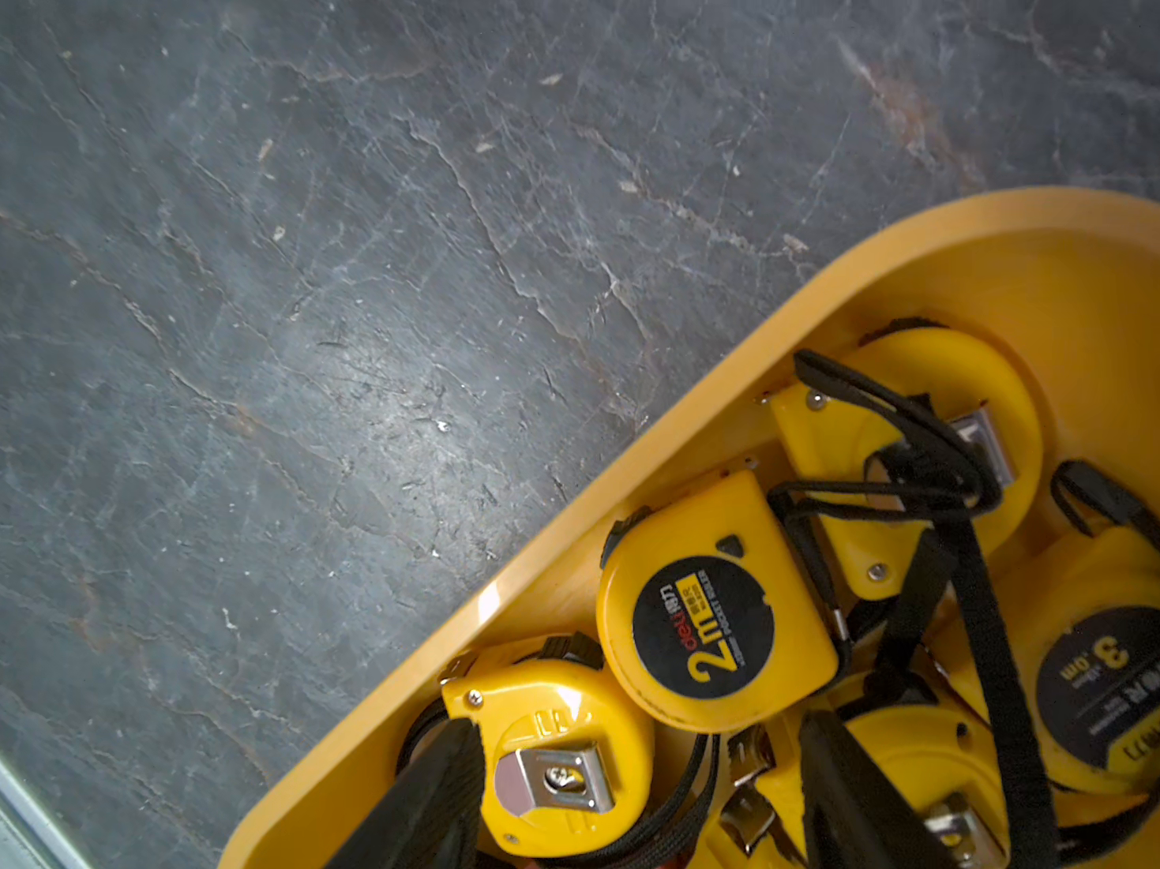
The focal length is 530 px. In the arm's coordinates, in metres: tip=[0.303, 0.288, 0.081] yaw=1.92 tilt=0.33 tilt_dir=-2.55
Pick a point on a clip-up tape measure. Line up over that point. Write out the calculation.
Clip-up tape measure: pixel (554, 762)
Going straight down, the gripper lands at: (653, 650)
Error right in the image: about -0.027 m
Error up in the image: about -0.034 m
Image right, in the arm's axes = (cos(yaw), sin(yaw)) = (cos(1.92), sin(1.92)) = (-0.342, 0.940)
Image up, in the arm's axes = (-sin(yaw), cos(yaw)) = (-0.940, -0.342)
Move = error right * image right + error up * image up = -0.027 * (-0.342, 0.940) + (-0.034) * (-0.940, -0.342) = (0.041, -0.014) m
Goal = tip + move = (0.303, 0.288) + (0.041, -0.014) = (0.344, 0.274) m
Length of the move = sqrt(0.041^2 + (-0.014)^2) = 0.043 m
Lined up to begin with (within 0.02 m)? 0.043 >= 0.02, so no
